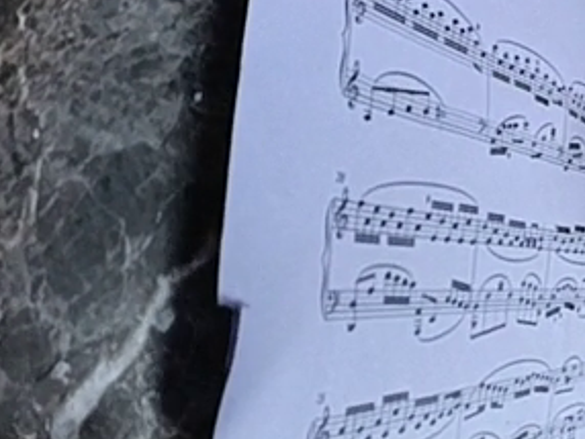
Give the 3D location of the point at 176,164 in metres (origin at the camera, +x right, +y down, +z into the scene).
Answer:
(-0.020, -0.010, 0.120)

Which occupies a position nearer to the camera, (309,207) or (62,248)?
(62,248)

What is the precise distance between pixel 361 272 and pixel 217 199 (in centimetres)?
4.0

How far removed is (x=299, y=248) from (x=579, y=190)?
0.131m

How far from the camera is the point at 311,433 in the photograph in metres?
0.143

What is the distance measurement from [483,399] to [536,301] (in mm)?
39

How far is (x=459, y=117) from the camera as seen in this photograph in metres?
0.175

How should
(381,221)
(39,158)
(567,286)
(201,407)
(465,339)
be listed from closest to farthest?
(39,158) < (201,407) < (381,221) < (465,339) < (567,286)

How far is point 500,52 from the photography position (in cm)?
18.9

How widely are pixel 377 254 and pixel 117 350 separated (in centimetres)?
6.5

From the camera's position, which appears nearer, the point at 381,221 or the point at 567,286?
the point at 381,221

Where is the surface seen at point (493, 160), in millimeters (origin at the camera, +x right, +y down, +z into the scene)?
(55, -16, 187)

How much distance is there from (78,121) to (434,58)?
94 mm

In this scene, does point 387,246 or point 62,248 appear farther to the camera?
point 387,246

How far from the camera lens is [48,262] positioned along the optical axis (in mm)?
105

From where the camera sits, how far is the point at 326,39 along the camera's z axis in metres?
0.141

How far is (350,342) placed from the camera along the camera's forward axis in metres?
0.150

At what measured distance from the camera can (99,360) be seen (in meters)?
0.111

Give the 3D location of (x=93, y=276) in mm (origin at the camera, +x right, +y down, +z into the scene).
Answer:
(-32, 9, 110)

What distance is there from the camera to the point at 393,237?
15.9 cm

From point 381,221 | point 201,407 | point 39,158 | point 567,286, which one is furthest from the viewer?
point 567,286

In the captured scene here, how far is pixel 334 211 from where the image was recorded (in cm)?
14.5

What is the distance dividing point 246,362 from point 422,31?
89 mm
